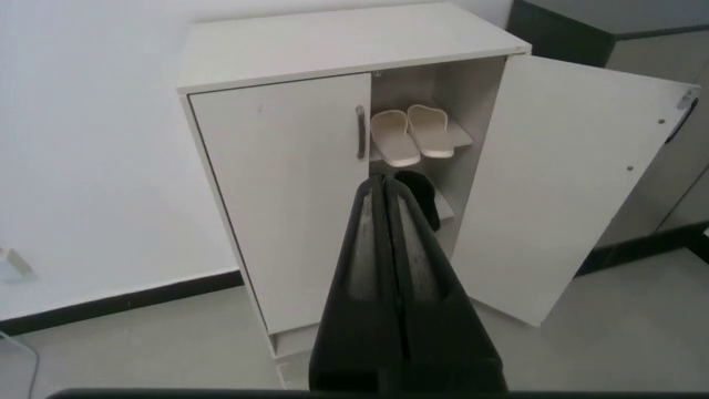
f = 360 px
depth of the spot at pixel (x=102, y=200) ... 30.3 in.
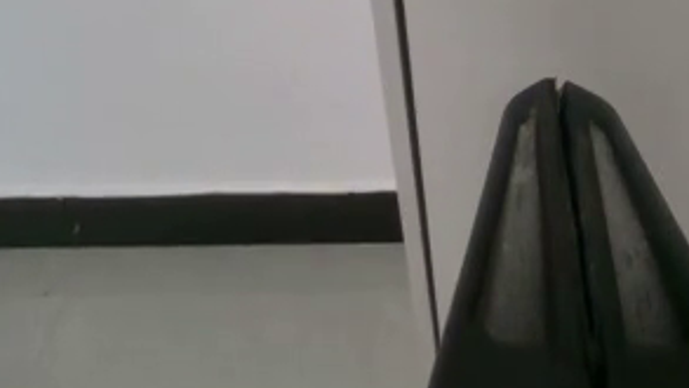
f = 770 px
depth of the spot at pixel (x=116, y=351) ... 28.8 in.
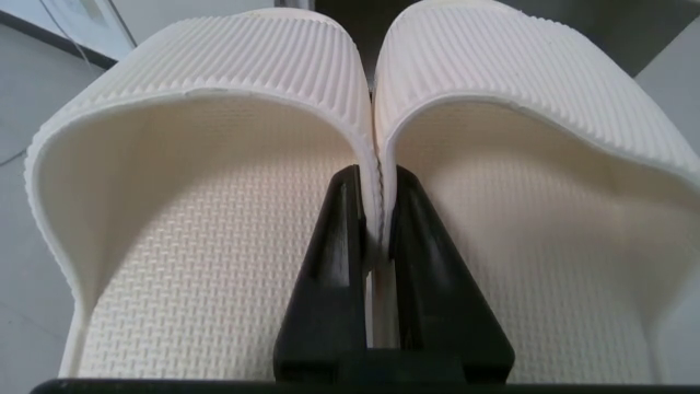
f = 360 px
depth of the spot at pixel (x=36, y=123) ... 41.8 in.
